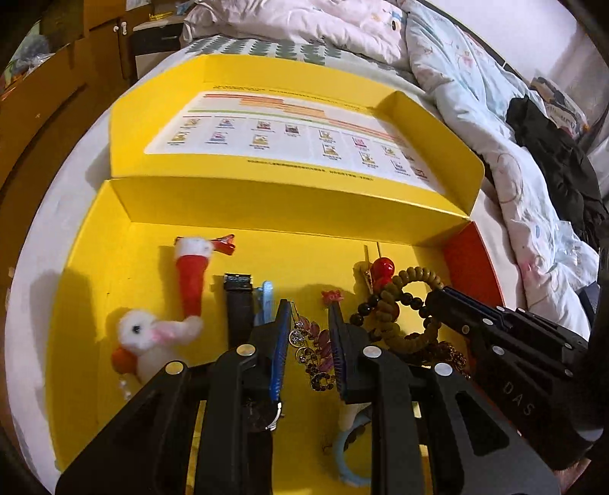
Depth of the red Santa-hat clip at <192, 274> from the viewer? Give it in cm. around 14 centimeters
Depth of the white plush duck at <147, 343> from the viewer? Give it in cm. around 10 centimeters
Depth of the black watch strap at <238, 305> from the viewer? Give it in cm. around 15 centimeters
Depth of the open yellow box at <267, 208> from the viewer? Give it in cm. around 17 centimeters
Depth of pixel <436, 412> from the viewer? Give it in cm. around 5 centimeters
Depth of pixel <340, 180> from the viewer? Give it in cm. around 17 centimeters
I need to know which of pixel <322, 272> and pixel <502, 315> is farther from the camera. pixel <322, 272>
